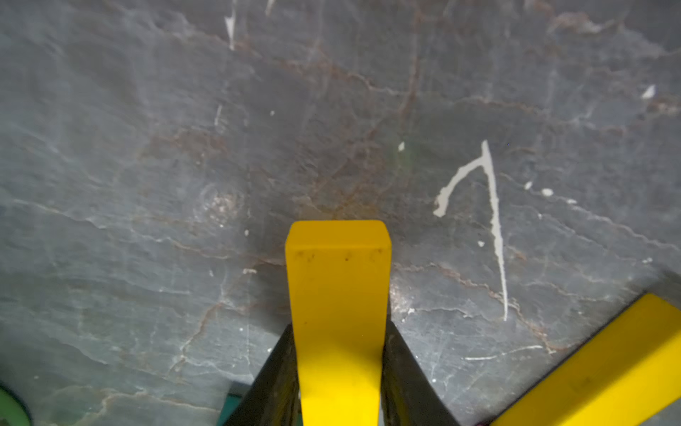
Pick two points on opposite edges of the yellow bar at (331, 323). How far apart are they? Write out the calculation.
Actual size ≈ 2.8 cm
Opposite edges: (292, 323), (385, 323)
Size in pixels = 385 - 292 = 93 px
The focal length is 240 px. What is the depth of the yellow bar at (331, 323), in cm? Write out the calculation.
Depth = focal length * actual size / size in pixels = 240 * 2.8 / 93 = 7.2 cm
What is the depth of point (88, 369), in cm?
9.8
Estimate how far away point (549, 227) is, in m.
0.08
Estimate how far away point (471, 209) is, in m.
0.08
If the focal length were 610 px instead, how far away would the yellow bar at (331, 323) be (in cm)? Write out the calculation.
Depth = focal length * actual size / size in pixels = 610 * 2.8 / 93 = 18.4 cm
